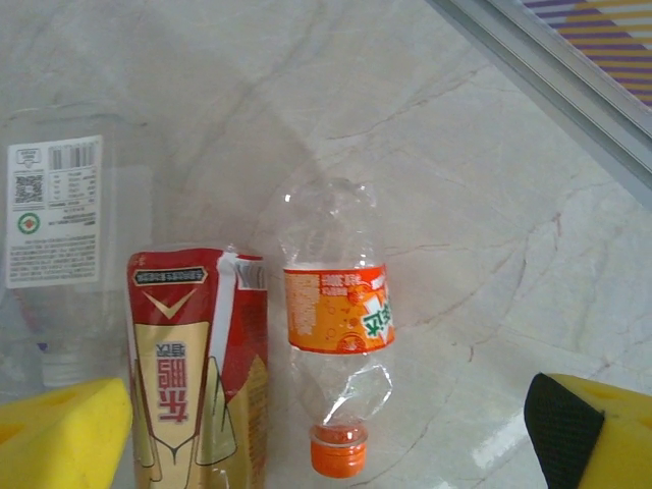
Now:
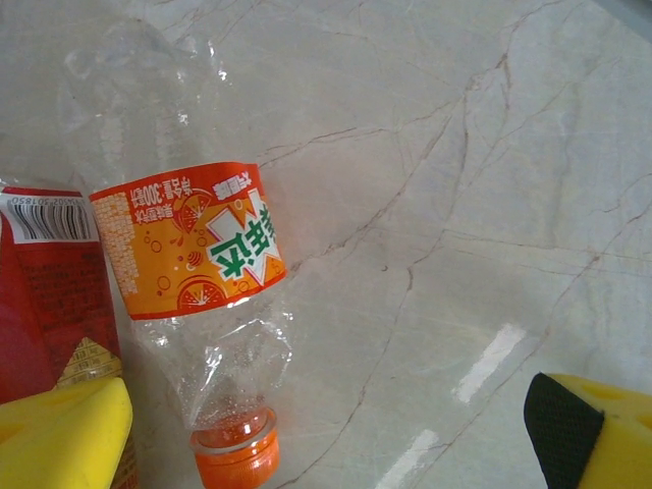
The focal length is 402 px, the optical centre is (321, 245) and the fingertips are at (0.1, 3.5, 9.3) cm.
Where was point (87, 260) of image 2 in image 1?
[260, 303]
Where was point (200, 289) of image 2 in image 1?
[352, 340]
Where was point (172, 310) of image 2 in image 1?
[332, 349]
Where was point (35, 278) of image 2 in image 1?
[242, 312]
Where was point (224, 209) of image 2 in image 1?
[374, 295]
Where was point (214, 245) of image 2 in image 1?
[366, 315]
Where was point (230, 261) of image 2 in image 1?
[372, 326]
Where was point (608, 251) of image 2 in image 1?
[617, 362]
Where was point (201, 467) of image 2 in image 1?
[314, 452]
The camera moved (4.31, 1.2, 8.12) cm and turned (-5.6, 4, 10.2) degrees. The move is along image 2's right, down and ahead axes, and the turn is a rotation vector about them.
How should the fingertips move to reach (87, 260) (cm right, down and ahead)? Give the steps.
Match in image 1: (260, 303)
Lens distortion: small
With the camera's turn undone = (260, 303) rotated by (5.6, -4, -10.2) degrees = (240, 276)
Disparity in x = 240 - 87 = 153 px
Pixels from centre = 240 - 321 = -81 px
Depth = (focal length * move right - pixels from centre * move ahead) / disparity = (402 * 4.31 - (-81) * 8.12) / 153 = (1732.62 - (-657.72)) / 153 = 2390.34 / 153 = 15.6 cm
Right of the camera = (x - centre x) * depth / focal length = (87 - 321) * 15.6 / 402 = -9.1 cm
Down from the camera = (y - centre y) * depth / focal length = (260 - 245) * 15.6 / 402 = 0.6 cm
Offset = (right, down, depth) - fingertips = (-9.1, 0.6, 15.6) - (0.1, 3.5, 9.3) = (-9.2, -2.9, 6.3) cm
Would the fingertips close on that exact spot? no
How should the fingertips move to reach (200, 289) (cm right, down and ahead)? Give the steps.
Match in image 1: (352, 340)
Lens distortion: small
With the camera's turn undone = (352, 340) rotated by (5.6, -4, -10.2) degrees = (336, 295)
Disparity in x = 336 - 200 = 136 px
Pixels from centre = 336 - 321 = 15 px
Depth = (focal length * move right - pixels from centre * move ahead) / disparity = (402 * 4.31 - 15 * 8.12) / 136 = (1732.62 - 121.8) / 136 = 1610.82 / 136 = 11.8 cm
Right of the camera = (x - centre x) * depth / focal length = (200 - 321) * 11.8 / 402 = -3.6 cm
Down from the camera = (y - centre y) * depth / focal length = (289 - 245) * 11.8 / 402 = 1.3 cm
Offset = (right, down, depth) - fingertips = (-3.6, 1.3, 11.8) - (0.1, 3.5, 9.3) = (-3.7, -2.2, 2.5) cm
Would the fingertips close on that exact spot? no
